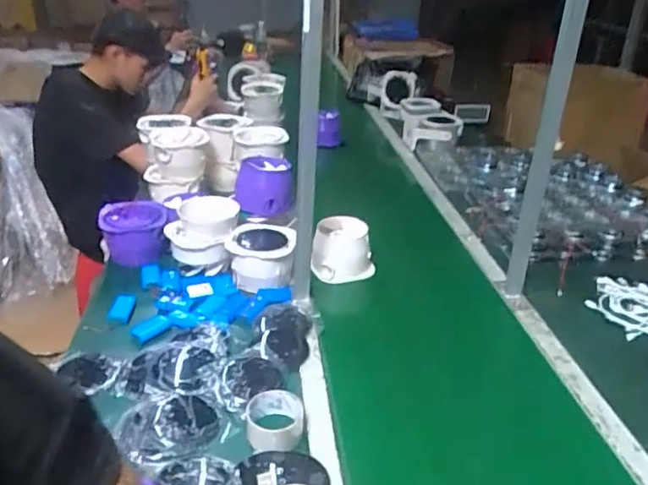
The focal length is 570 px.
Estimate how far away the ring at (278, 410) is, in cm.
83.5
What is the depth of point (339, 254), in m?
1.232
